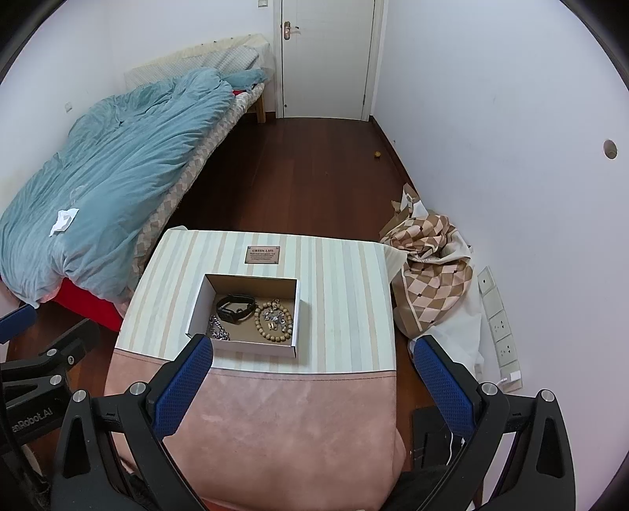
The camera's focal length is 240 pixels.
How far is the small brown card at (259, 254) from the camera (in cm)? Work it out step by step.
True span ≈ 7.5 cm
Edges: (246, 254), (279, 254)
Apparent span = 279 − 246 = 33 px
Depth = focal length × true span / apparent span = 240 × 7.5 / 33 = 54.5 cm
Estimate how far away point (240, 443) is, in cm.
30.6
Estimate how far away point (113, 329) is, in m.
0.63
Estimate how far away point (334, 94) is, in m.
1.88
